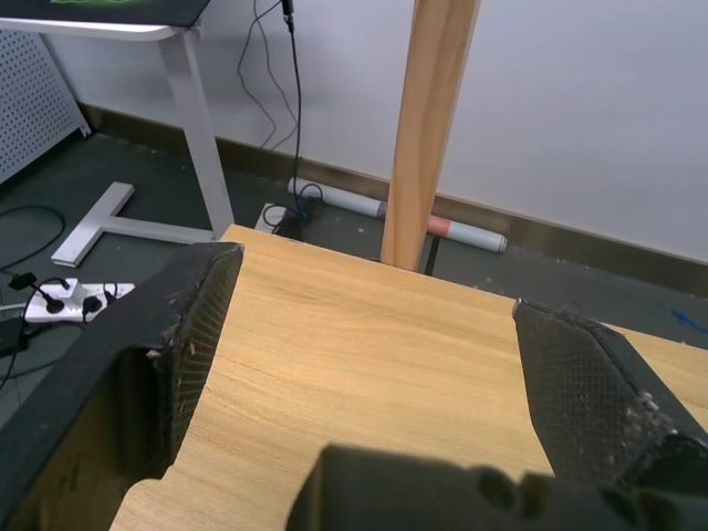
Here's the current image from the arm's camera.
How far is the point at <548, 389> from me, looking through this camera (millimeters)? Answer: Roughly 86 mm.
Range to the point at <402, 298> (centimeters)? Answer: Roughly 24.0 cm.
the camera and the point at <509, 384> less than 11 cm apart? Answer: No.
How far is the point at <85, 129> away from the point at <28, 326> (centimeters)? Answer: Roughly 81.0 cm.
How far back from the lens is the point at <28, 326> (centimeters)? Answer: Roughly 101.2 cm.
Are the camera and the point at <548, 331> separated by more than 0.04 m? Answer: Yes.
